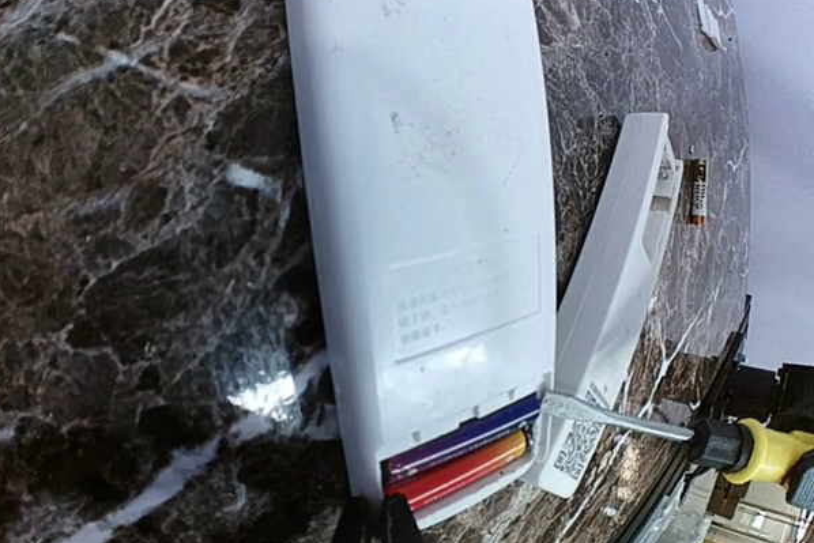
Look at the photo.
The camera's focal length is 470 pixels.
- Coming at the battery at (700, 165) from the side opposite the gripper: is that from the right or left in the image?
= right
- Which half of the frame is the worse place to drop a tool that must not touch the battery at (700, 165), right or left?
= right
